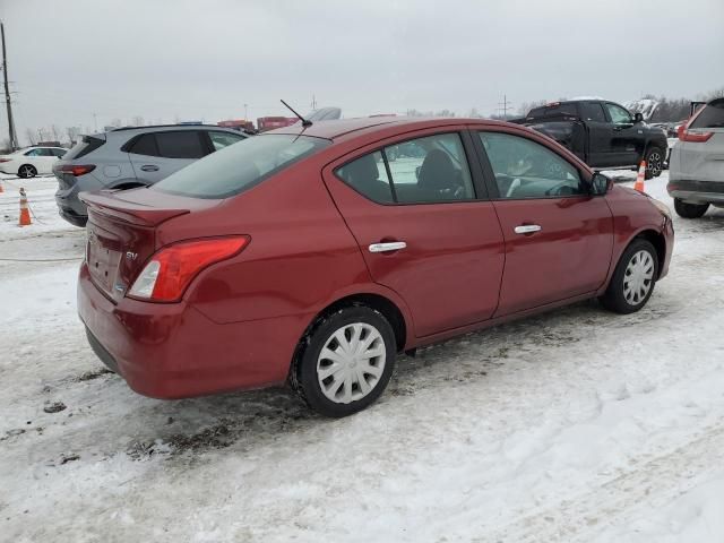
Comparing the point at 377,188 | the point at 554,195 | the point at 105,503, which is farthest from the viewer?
the point at 554,195

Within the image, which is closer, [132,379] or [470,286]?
[132,379]

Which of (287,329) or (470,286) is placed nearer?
(287,329)

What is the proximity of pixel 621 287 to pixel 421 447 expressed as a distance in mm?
2481

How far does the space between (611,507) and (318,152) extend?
2194 mm

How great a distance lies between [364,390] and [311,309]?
62cm

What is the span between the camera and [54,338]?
4.61 metres

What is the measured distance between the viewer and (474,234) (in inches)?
138

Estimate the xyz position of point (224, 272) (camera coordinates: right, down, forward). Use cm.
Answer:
(-63, 0, 269)

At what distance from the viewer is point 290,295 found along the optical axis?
286 centimetres

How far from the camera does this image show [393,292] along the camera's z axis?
3.21m

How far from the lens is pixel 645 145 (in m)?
14.0

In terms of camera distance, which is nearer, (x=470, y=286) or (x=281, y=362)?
(x=281, y=362)

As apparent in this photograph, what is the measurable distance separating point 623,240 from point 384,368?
2.29 metres

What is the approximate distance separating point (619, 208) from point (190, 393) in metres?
3.34

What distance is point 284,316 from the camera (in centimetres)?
286

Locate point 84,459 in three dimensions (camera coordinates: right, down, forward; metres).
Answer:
(-1.38, 0.94, 2.90)

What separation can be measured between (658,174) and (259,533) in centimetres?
1511

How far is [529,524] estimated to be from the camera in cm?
234

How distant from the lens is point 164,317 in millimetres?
2617

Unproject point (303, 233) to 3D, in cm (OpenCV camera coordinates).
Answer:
(-29, -19, 293)

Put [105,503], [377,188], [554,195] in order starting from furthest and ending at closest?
[554,195] → [377,188] → [105,503]

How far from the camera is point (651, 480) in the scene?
257cm
